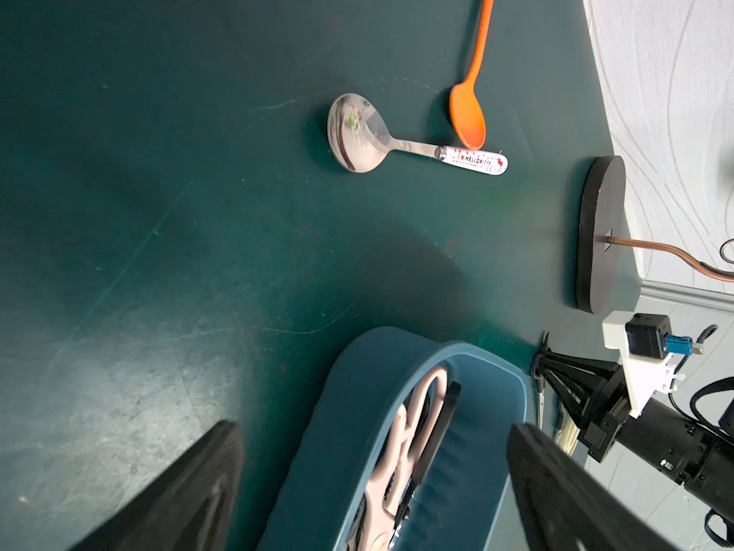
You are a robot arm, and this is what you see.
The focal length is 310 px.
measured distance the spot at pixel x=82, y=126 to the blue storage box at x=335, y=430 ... 152 millimetres.
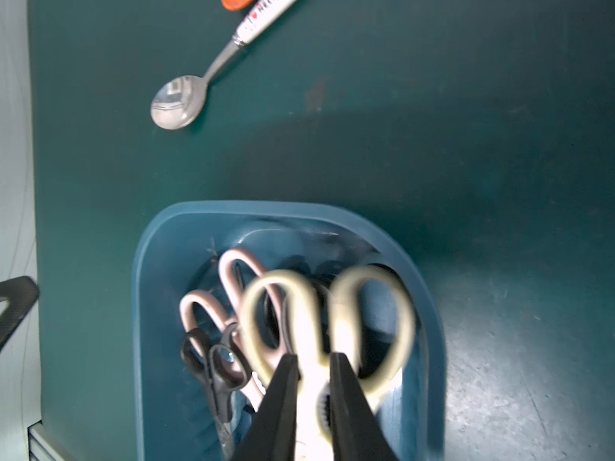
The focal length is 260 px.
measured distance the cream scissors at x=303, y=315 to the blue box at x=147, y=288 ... 93 millimetres.
